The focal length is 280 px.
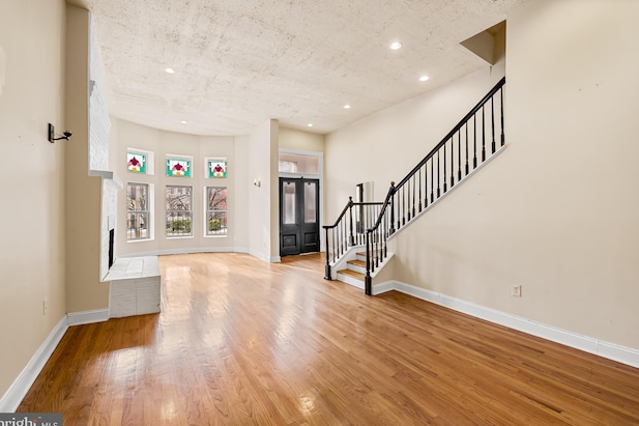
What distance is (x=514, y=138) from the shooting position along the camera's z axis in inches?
122

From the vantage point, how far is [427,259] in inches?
158

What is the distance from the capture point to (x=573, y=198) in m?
2.66

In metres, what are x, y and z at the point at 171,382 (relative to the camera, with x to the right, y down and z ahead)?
(-1.12, 1.28, 2.07)

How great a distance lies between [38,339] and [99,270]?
1051mm

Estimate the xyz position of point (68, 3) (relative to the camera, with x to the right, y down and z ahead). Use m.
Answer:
(-2.74, -2.28, 3.06)

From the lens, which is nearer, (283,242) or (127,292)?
(127,292)

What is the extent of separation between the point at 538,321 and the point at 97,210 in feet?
16.4

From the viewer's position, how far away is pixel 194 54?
13.0 ft

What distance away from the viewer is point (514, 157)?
3095 millimetres

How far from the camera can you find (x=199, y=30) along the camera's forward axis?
11.2 ft

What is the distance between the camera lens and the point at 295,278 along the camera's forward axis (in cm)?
524

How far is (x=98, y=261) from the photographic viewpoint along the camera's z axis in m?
3.20

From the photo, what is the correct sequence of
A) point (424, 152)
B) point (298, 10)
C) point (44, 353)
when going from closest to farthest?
point (44, 353)
point (298, 10)
point (424, 152)

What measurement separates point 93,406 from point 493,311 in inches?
150

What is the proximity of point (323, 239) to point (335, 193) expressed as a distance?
4.83 ft

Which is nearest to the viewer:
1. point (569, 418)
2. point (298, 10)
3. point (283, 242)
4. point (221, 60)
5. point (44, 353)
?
point (569, 418)

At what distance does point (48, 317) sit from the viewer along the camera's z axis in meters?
2.49

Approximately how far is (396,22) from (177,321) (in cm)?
439

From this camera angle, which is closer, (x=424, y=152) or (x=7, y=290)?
(x=7, y=290)

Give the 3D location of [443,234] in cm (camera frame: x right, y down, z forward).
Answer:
(173, 31, 381)

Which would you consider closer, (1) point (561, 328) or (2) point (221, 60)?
(1) point (561, 328)

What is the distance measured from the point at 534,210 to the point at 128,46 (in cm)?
544
